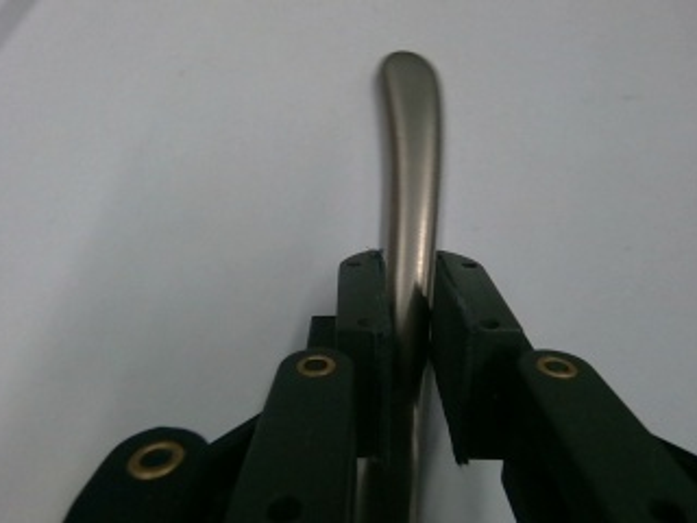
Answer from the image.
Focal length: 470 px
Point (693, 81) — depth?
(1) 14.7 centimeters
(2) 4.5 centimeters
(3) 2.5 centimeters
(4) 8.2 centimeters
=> 1
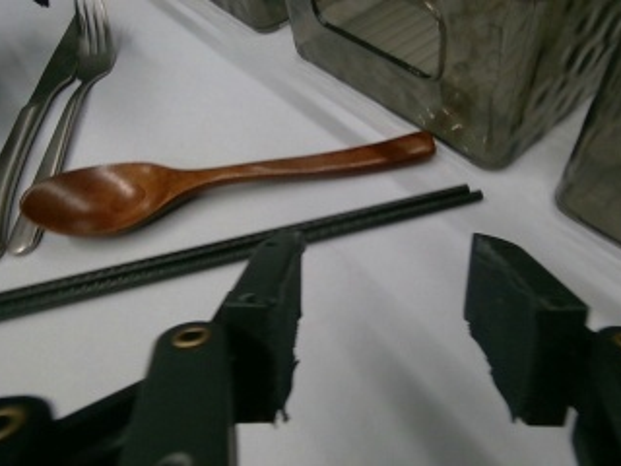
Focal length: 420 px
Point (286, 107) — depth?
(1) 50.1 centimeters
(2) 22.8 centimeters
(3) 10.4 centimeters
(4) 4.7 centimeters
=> 2
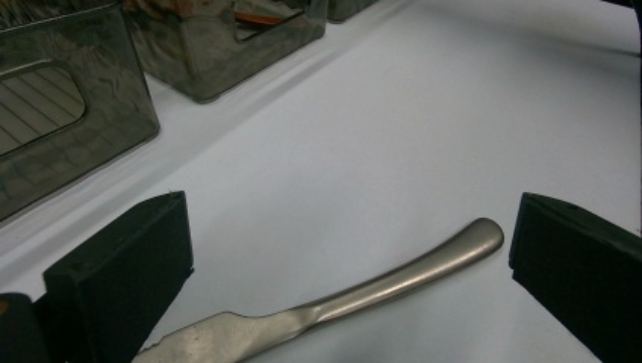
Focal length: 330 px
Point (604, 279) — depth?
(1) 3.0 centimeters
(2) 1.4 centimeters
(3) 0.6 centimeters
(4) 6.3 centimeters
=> 4
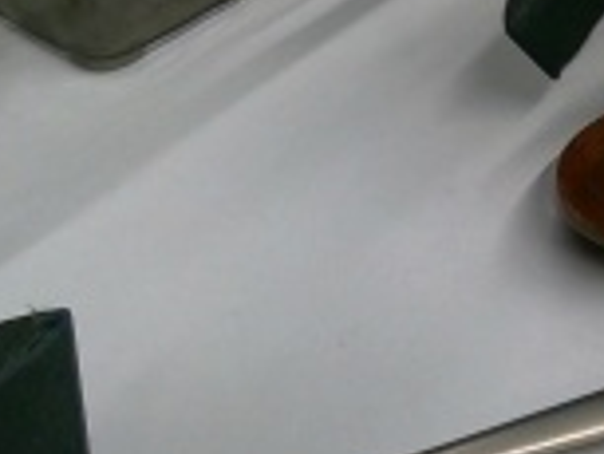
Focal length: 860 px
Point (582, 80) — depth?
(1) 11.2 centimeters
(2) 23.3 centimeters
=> 2
